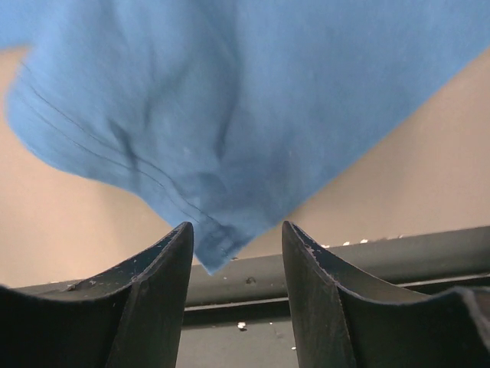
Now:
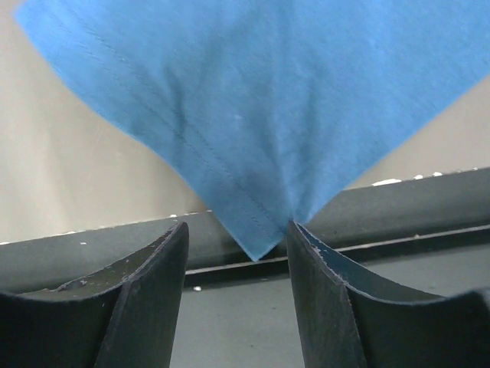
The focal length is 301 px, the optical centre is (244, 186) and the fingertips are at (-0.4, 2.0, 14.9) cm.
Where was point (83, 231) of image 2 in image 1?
[64, 281]
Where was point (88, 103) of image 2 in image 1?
[45, 162]
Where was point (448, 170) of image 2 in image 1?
[374, 238]
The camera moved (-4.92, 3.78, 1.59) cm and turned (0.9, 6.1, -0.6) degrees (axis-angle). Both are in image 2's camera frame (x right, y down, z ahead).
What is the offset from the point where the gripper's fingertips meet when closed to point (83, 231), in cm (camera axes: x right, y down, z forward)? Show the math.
Same point in image 1: (64, 281)
Lens distortion: small
Corrected for the turn = (64, 281) rotated by (-0.9, -6.1, 0.6) degrees = (15, 291)
Disparity in x = 15 − 83 = -68 px
Pixels from centre = 15 − 244 = -229 px
Depth = (focal length × move right − pixels from centre × move ahead) / disparity = (301 × (-4.92) − (-229) × 1.59) / (-68) = (-1480.92 − (-364.11)) / (-68) = -1116.81 / (-68) = 16.4 cm
Right of the camera = (x − centre x) × depth / focal length = (83 − 244) × 16.4 / 301 = -8.8 cm
Down from the camera = (y − centre y) × depth / focal length = (231 − 186) × 16.4 / 301 = 2.5 cm
Offset = (right, down, depth) − fingertips = (-8.8, 2.5, 16.4) − (-0.4, 2.0, 14.9) = (-8.4, 0.5, 1.5) cm
Would the fingertips close on that exact spot? no
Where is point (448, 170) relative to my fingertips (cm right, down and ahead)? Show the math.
Same point in image 1: (374, 238)
Lens distortion: small
Corrected for the turn = (374, 238) rotated by (-0.9, -6.1, 0.6) degrees = (337, 242)
Disparity in x = 337 − 448 = -111 px
Pixels from centre = 337 − 244 = 93 px
Depth = (focal length × move right − pixels from centre × move ahead) / disparity = (301 × (-4.92) − 93 × 1.59) / (-111) = (-1480.92 − 147.87) / (-111) = -1628.79 / (-111) = 14.7 cm
Right of the camera = (x − centre x) × depth / focal length = (448 − 244) × 14.7 / 301 = 10.0 cm
Down from the camera = (y − centre y) × depth / focal length = (170 − 186) × 14.7 / 301 = -0.8 cm
Offset = (right, down, depth) − fingertips = (10.0, -0.8, 14.7) − (-0.4, 2.0, 14.9) = (10.4, -2.8, -0.2) cm
Would the fingertips close on that exact spot? no
